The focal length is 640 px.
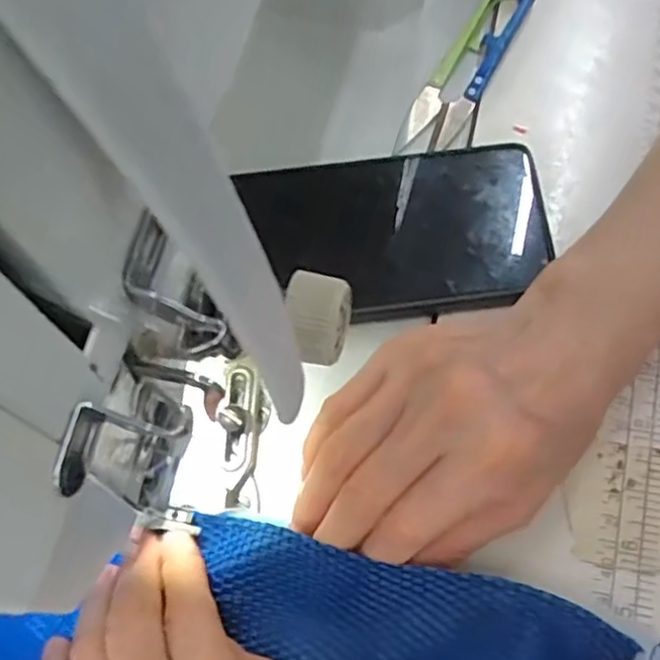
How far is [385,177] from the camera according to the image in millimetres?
310

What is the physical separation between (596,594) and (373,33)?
11.58 inches

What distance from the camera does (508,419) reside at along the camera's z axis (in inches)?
7.77

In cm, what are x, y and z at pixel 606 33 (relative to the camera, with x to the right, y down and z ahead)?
(13.8, -13.9, 35.1)

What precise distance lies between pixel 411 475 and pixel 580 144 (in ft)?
0.662

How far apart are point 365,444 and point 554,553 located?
0.299 ft

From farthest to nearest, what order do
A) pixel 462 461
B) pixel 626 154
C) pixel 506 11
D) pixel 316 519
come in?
1. pixel 506 11
2. pixel 626 154
3. pixel 316 519
4. pixel 462 461

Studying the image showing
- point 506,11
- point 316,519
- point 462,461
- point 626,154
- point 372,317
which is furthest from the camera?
point 506,11

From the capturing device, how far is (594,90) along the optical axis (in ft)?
1.117

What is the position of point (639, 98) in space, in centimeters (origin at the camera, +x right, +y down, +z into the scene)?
(15.0, -10.5, 33.4)

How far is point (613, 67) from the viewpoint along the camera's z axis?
342mm

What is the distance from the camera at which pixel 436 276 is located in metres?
0.291

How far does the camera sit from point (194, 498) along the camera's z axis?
0.830 feet

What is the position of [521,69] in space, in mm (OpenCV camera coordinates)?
(93, -119, 343)

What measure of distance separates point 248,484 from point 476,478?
0.106 metres

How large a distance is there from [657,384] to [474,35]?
20.3 centimetres

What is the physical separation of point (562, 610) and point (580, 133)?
8.99 inches

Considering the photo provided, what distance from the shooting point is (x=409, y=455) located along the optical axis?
0.673 feet

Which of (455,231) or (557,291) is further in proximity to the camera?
(455,231)

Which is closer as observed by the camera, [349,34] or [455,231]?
[455,231]

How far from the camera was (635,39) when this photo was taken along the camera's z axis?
35.0 centimetres

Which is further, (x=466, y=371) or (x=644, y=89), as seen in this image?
(x=644, y=89)

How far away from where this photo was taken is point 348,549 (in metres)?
0.218
